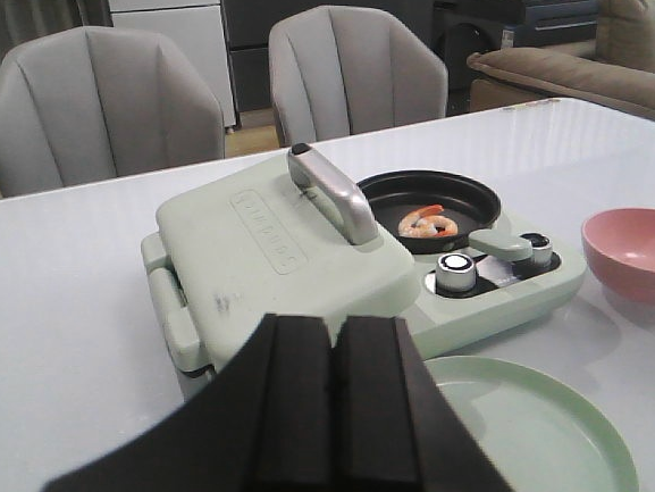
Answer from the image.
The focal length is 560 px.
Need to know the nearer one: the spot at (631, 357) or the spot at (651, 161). The spot at (631, 357)
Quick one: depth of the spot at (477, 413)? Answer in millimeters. 428 millimetres
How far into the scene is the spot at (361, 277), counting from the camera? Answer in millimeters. 402 millimetres
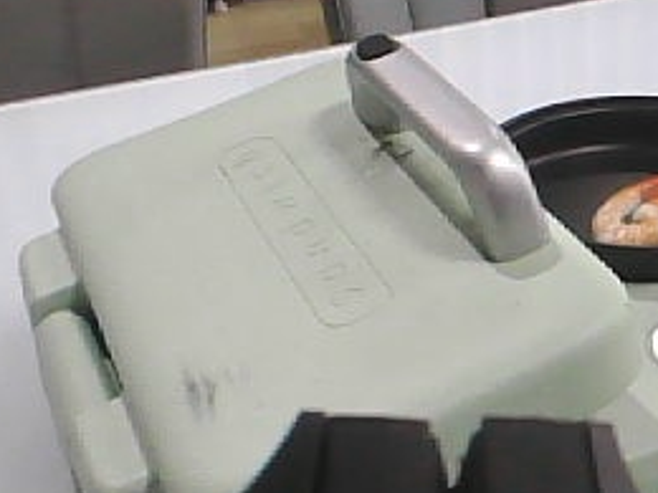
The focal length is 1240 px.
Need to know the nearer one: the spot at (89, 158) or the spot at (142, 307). The spot at (142, 307)
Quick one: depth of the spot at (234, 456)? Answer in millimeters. 389 millimetres
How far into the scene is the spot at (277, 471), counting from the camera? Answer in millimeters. 104 millimetres
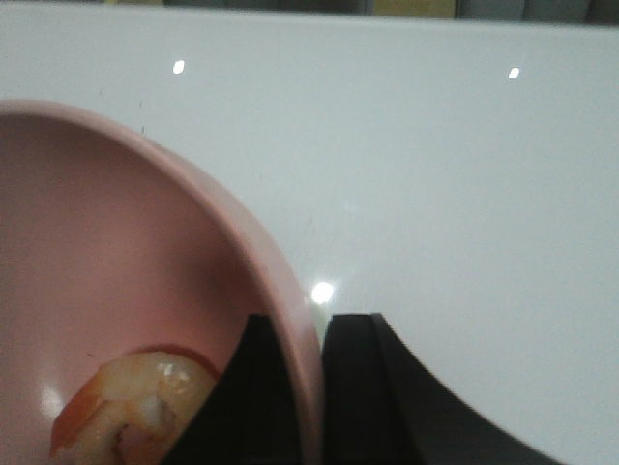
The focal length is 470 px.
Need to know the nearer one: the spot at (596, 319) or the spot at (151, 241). The spot at (151, 241)
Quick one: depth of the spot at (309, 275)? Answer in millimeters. 350 millimetres
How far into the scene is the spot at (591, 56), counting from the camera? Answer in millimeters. 436 millimetres
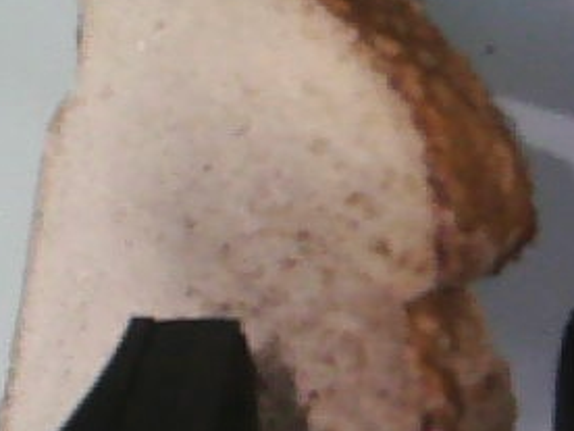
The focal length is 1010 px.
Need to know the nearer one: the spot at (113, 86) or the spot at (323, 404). The spot at (323, 404)
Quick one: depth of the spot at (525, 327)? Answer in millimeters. 135 millimetres
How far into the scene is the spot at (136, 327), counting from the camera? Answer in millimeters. 109 millimetres
